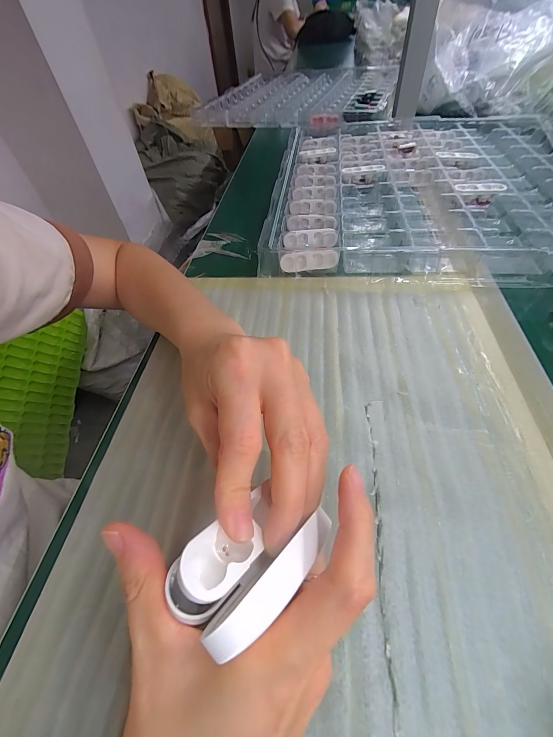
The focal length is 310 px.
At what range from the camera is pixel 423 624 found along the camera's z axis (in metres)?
0.15

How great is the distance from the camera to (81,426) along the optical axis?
115.2cm

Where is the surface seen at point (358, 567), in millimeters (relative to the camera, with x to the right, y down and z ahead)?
(28, 67, 104)

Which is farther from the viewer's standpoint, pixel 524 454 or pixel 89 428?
pixel 89 428

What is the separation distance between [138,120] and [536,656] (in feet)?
6.58

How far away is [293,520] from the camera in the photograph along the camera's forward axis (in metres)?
0.12

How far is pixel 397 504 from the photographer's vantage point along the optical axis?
182mm

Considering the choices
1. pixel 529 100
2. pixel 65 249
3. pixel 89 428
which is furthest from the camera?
pixel 89 428

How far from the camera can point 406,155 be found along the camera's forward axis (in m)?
0.51

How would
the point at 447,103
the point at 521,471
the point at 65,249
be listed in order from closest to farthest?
1. the point at 521,471
2. the point at 65,249
3. the point at 447,103

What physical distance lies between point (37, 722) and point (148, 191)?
1474 millimetres

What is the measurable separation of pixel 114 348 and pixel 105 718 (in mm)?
1038

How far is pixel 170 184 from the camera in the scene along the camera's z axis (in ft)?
4.37

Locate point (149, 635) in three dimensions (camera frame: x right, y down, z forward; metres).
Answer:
(-0.045, 0.095, 0.110)

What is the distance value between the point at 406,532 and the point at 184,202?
5.064ft

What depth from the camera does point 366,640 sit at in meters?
0.15

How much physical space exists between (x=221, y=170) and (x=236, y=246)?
1.33 metres

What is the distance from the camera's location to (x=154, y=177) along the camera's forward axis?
1.33 metres

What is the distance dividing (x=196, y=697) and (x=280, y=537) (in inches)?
2.13

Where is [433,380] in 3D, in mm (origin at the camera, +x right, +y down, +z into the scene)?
(123, 10, 242)

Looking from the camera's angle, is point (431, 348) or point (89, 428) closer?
point (431, 348)

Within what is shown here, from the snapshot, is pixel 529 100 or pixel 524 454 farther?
pixel 529 100

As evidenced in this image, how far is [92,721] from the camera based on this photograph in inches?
5.50
